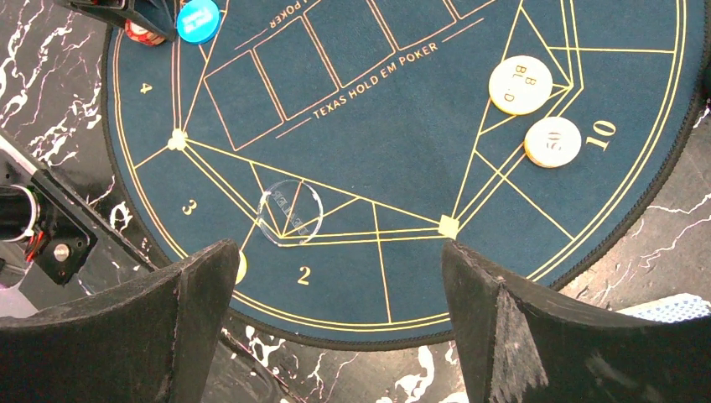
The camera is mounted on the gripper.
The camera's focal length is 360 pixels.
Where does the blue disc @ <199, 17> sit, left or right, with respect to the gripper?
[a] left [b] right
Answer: a
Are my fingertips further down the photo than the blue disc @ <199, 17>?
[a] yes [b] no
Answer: a
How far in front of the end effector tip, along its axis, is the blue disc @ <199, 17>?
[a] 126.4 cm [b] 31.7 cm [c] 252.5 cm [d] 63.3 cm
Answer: b
